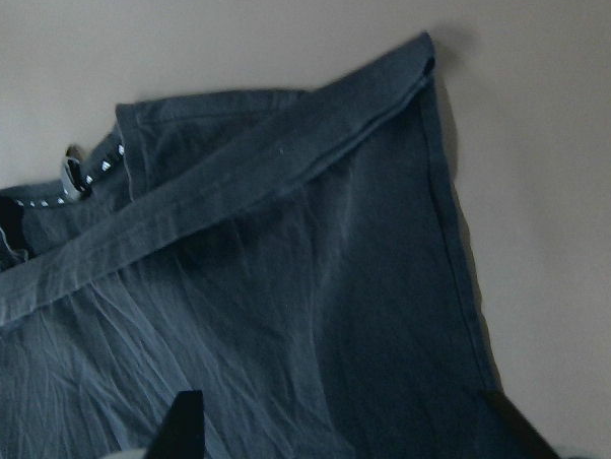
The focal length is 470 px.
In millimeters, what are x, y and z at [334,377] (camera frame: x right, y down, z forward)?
(16, 83, 265)

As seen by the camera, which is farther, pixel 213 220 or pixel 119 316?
pixel 119 316

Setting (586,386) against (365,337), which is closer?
(586,386)

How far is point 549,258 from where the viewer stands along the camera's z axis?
0.217 m

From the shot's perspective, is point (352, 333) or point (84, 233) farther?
point (84, 233)

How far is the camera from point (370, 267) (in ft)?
0.836

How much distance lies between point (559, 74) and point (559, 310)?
10.8 centimetres

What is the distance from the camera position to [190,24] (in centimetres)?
35.4

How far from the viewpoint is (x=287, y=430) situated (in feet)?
0.930

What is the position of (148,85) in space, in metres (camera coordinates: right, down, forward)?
(-0.127, -0.116, 0.379)

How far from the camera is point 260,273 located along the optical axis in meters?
0.304

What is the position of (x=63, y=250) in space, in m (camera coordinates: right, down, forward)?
(-0.211, 0.018, 0.408)

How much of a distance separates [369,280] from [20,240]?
0.371 metres

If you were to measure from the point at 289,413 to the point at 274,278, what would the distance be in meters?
0.082

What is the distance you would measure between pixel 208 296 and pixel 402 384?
5.65 inches

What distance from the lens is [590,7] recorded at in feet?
0.684

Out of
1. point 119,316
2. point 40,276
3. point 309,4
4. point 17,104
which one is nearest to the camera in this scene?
point 309,4

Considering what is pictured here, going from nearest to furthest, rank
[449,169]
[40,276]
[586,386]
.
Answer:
[586,386] < [449,169] < [40,276]

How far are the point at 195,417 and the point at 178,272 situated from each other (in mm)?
212

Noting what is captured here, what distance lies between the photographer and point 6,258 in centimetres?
46.2

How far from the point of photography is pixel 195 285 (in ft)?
1.072

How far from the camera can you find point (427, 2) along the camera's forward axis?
0.818 feet

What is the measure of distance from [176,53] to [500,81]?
244mm
